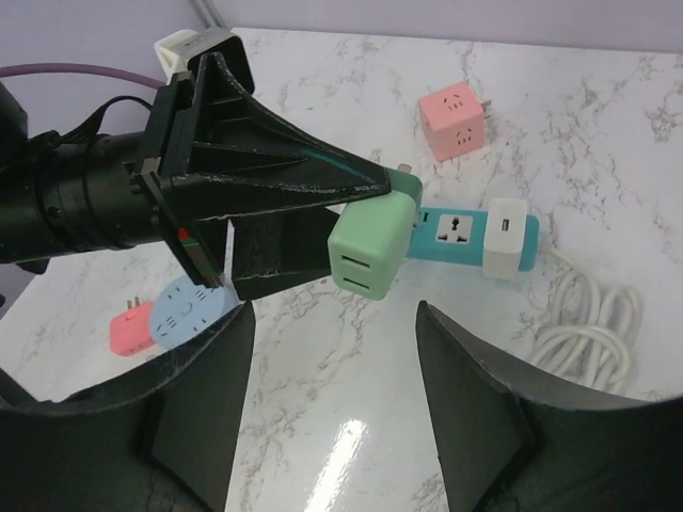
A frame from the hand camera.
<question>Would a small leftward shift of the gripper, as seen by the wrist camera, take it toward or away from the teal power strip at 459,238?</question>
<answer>Away from.</answer>
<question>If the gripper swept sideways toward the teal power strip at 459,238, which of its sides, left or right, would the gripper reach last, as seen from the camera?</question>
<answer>Right.</answer>
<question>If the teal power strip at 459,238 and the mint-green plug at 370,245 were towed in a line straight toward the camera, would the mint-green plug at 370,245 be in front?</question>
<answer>Yes.</answer>
